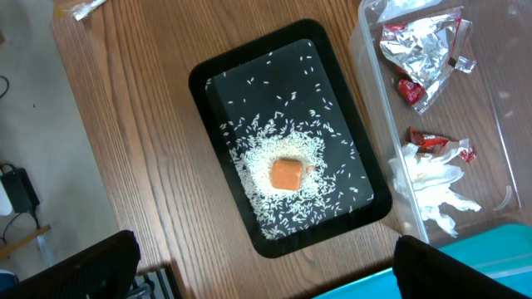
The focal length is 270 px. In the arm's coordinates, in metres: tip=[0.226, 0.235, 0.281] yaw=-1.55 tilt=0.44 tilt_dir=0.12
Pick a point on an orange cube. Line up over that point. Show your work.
Orange cube: pixel (287, 169)
Going straight down, the gripper lands at: (274, 172)
Error right in the image ≈ 0.016 m
Error up in the image ≈ 0.005 m
Image right, in the arm's axes = (cos(yaw), sin(yaw)) = (cos(-1.55), sin(-1.55)) = (0.021, -1.000)
Image up, in the arm's axes = (-sin(yaw), cos(yaw)) = (1.000, 0.021)
Move = error right × image right + error up × image up = 0.016 × (0.021, -1.000) + 0.005 × (1.000, 0.021) = (0.005, -0.016) m
Target = tip + move = (0.226, 0.235) + (0.005, -0.016) = (0.231, 0.219) m
Length of the move = √(0.005² + (-0.016)²) = 0.017 m
Lined up before the move (within 0.02 m)? 0.017 < 0.02, so yes
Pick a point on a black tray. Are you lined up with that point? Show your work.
Black tray: pixel (305, 29)
Going straight down, the gripper lands at: (274, 172)
Error right in the image ≈ 0.039 m
Error up in the image ≈ 0.194 m
Image right, in the arm's axes = (cos(yaw), sin(yaw)) = (cos(-1.55), sin(-1.55)) = (0.021, -1.000)
Image up, in the arm's axes = (-sin(yaw), cos(yaw)) = (1.000, 0.021)
Move = error right × image right + error up × image up = 0.039 × (0.021, -1.000) + 0.194 × (1.000, 0.021) = (0.195, -0.035) m
Target = tip + move = (0.226, 0.235) + (0.195, -0.035) = (0.421, 0.200) m
Length of the move = √(0.195² + (-0.035)²) = 0.198 m
Lined up (within 0.02 m)? 0.198 ≥ 0.02, so no
